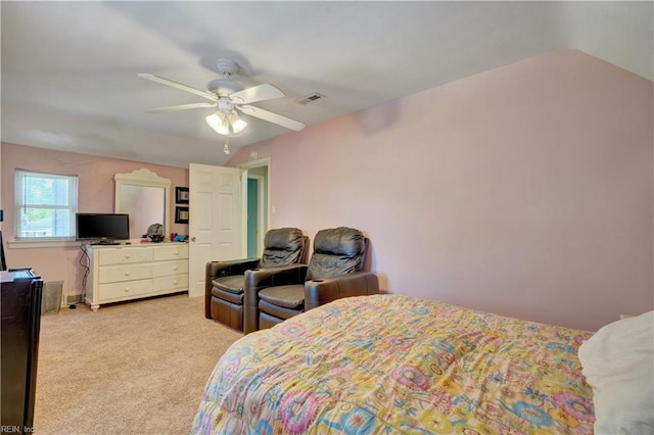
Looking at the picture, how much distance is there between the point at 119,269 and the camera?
4.07 meters

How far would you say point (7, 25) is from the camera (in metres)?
1.82

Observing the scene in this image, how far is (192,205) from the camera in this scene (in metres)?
4.42

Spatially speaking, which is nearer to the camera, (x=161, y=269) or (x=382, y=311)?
(x=382, y=311)

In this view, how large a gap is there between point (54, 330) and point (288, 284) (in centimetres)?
246

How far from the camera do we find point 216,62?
2.26 meters

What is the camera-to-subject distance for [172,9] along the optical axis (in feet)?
5.58

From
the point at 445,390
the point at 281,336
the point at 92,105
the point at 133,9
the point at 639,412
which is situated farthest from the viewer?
the point at 92,105

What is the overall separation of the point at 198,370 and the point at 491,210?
103 inches

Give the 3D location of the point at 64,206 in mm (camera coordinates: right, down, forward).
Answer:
(-3546, -145, 4117)

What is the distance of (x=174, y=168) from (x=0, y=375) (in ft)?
13.5

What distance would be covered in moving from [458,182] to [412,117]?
79 cm

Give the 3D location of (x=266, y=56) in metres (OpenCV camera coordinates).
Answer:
(-0.44, -1.16, 2.19)

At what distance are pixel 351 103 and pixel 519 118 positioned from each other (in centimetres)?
153

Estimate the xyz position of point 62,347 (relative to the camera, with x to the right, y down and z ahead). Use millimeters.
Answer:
(-2371, 1170, 2732)

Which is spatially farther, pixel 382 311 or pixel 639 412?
pixel 382 311

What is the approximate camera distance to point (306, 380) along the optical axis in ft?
3.38

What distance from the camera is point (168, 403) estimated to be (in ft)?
6.31

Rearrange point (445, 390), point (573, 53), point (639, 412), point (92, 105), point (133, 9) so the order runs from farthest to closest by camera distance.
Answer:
1. point (92, 105)
2. point (573, 53)
3. point (133, 9)
4. point (445, 390)
5. point (639, 412)

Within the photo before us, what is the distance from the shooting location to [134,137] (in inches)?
163

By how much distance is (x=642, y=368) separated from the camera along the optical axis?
83 centimetres

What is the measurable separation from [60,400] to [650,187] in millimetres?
3890

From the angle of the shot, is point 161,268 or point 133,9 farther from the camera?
point 161,268
